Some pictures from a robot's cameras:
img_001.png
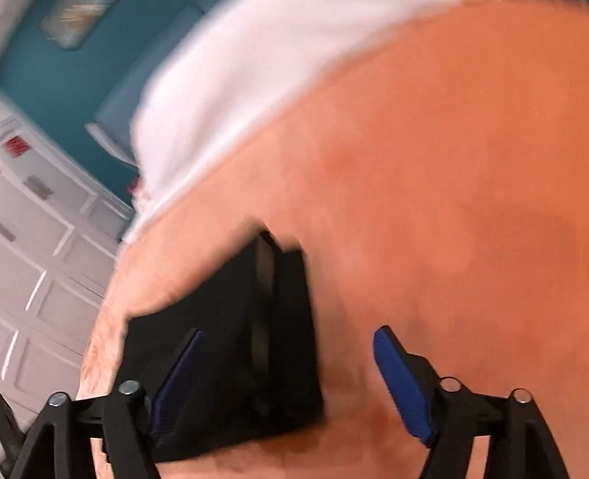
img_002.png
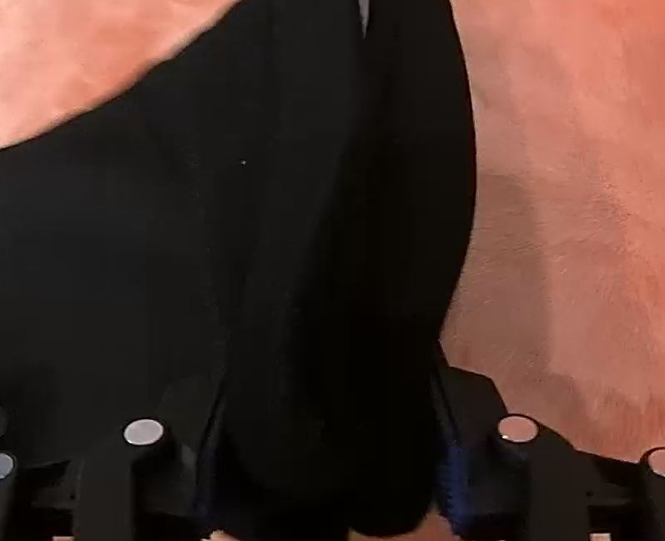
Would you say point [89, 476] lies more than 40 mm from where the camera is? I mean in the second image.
Yes.
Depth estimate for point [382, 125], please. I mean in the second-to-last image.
312 mm.
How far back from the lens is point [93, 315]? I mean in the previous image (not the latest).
1311 mm.
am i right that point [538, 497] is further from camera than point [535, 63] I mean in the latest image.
No.
